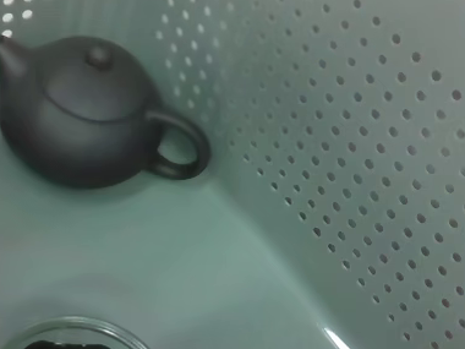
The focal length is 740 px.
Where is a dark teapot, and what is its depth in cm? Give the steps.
Pixel: (85, 119)
Opposite edges: (99, 186), (101, 40)
Size in the image = √((101 - 99)² + (186 - 40)²) = 146 px
True size ≈ 7.0 cm
Depth = focal length · true size / size in the image = 740 · 7.0 / 146 = 35.5 cm
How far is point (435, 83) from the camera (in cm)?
26.9
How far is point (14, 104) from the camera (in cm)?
34.8
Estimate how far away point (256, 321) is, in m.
0.352
